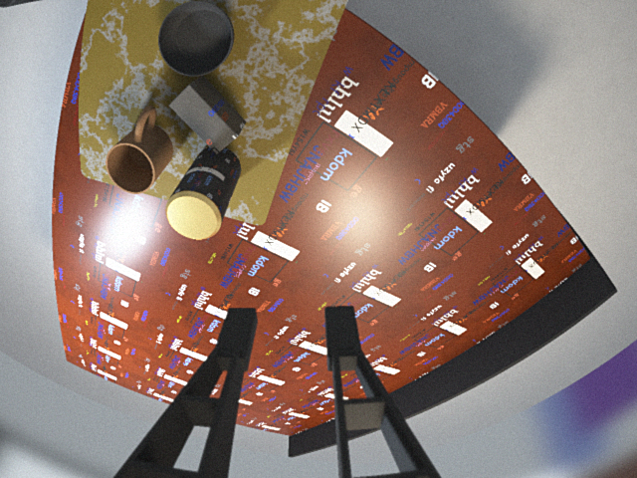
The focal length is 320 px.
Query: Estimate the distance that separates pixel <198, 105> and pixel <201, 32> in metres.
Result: 0.090
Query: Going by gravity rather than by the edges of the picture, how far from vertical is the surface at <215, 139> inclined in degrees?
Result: 90
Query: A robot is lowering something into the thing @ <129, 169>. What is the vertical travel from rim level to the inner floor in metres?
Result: 0.059
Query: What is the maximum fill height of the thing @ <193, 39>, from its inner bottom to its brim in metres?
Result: 0.027
